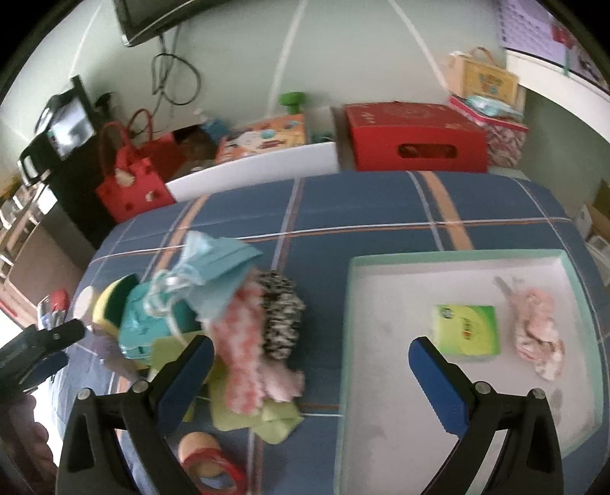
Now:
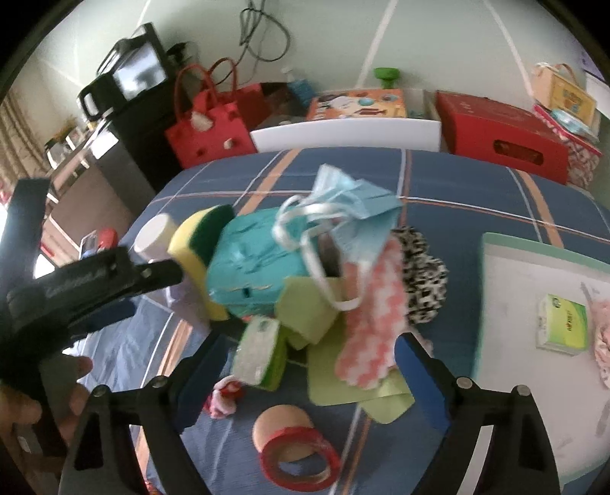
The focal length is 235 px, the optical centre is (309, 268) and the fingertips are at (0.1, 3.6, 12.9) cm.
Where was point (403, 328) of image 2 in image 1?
[257, 366]
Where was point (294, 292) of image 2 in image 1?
[161, 349]
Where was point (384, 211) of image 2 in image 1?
[227, 270]
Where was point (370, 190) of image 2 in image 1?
[216, 254]
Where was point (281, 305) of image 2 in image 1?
[153, 361]
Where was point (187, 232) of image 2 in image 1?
[101, 305]
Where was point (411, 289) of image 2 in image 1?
[268, 330]
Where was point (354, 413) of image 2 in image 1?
[249, 436]
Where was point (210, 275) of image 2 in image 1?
[120, 338]
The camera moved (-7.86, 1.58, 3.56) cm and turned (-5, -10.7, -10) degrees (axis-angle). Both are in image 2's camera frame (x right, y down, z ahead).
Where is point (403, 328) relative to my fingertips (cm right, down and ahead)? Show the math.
Same point in image 1: (257, 366)
Lens distortion: too large to triangulate
Depth by eye ≈ 13.7 cm
Right of the camera ≈ 6.0 cm
Down from the camera ≈ 3.8 cm
From the fingertips = (right, down, depth) - fingertips = (6.0, 3.8, 13.7) - (0.1, 3.6, 12.9) = (5.9, 0.2, 0.8) cm
Between the fingers? no
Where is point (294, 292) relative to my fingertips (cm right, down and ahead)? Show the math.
Same point in image 1: (161, 349)
Lens distortion: too large to triangulate
Depth by eye ≈ 12.2 cm
Right of the camera = (x - centre x) · depth / focal length = (294 - 309) · 12.2 / 235 = -0.8 cm
Down from the camera = (y - centre y) · depth / focal length = (292 - 268) · 12.2 / 235 = 1.2 cm
From the fingertips = (right, down, depth) - fingertips = (-0.8, 1.2, 12.2) - (0.1, 3.6, 12.9) = (-0.9, -2.4, -0.7) cm
Between the fingers? no
